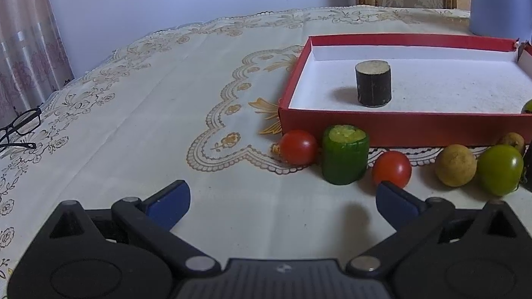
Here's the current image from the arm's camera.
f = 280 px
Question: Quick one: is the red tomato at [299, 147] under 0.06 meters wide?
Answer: yes

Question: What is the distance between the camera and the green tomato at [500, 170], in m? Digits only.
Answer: 0.136

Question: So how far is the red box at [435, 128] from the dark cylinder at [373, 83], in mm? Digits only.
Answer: 75

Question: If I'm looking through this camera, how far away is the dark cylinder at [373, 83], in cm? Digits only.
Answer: 24.4

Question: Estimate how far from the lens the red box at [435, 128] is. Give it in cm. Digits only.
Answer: 18.8

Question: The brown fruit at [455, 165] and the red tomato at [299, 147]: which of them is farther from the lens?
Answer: red tomato

